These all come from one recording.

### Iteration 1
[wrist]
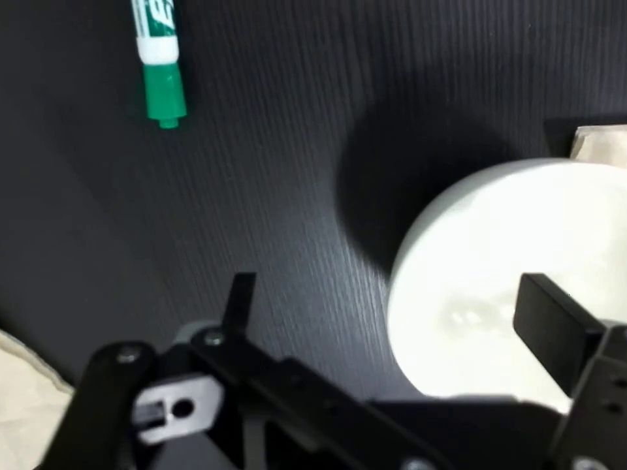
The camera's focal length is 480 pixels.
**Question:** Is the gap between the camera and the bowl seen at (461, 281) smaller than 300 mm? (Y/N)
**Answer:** Y.

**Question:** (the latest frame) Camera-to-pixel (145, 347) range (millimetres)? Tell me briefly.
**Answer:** Depth: 110 mm.

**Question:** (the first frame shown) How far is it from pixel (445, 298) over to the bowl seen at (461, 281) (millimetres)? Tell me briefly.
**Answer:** 12 mm or so.


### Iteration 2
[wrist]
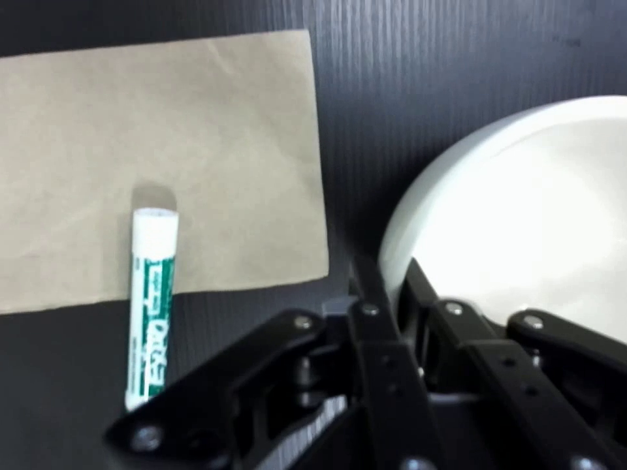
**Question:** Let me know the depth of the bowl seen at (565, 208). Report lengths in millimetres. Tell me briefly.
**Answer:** Roughly 184 mm from the viewpoint.

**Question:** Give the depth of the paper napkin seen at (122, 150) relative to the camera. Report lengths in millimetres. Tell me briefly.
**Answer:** Looks like 200 mm.

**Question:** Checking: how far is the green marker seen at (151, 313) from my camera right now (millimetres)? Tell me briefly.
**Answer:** Roughly 200 mm from the viewpoint.

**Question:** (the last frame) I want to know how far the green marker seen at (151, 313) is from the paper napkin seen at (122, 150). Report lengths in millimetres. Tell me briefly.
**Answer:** About 70 mm.

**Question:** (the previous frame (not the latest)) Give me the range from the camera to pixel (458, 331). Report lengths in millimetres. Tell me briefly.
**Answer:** Estimated at 251 mm.

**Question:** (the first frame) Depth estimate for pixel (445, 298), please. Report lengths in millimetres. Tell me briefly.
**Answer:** Around 248 mm.

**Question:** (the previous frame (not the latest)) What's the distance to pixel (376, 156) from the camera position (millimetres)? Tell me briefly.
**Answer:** 238 mm, roughly.

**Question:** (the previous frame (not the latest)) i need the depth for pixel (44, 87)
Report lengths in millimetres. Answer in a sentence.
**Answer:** It's roughly 220 mm from the lens.

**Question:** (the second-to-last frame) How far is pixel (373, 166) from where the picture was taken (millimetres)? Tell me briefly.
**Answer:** Maybe 240 mm.

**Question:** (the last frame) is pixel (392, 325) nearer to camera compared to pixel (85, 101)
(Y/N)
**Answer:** Y.

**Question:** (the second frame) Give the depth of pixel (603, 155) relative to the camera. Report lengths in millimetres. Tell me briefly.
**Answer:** 164 mm.

